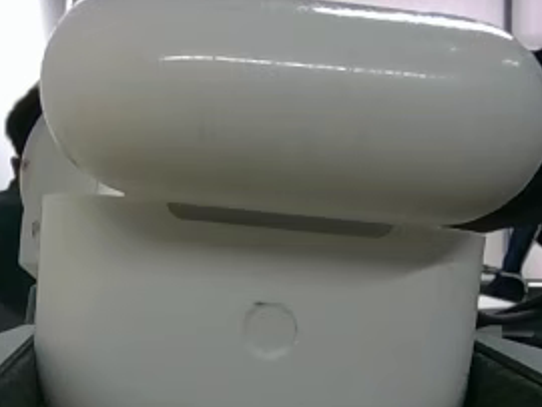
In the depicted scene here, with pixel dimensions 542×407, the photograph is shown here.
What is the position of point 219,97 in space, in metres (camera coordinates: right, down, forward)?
(-0.005, -0.010, 0.075)

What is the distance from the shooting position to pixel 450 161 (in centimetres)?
7.8

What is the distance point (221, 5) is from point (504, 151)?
0.099 feet

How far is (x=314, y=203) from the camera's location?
8.1 centimetres

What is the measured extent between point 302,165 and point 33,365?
38 mm

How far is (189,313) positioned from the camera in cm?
8.5

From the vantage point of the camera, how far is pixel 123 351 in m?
0.085

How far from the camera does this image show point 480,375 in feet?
0.303

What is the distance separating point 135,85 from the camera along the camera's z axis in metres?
0.074

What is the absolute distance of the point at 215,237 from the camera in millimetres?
86

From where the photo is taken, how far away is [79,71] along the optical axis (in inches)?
2.97

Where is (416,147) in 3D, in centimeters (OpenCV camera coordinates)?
(1.3, -0.5, 7.7)

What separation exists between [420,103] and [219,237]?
0.025 m

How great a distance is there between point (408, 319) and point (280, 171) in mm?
23

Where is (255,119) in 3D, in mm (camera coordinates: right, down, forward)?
(-2, -8, 75)

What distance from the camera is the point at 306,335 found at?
0.086 m
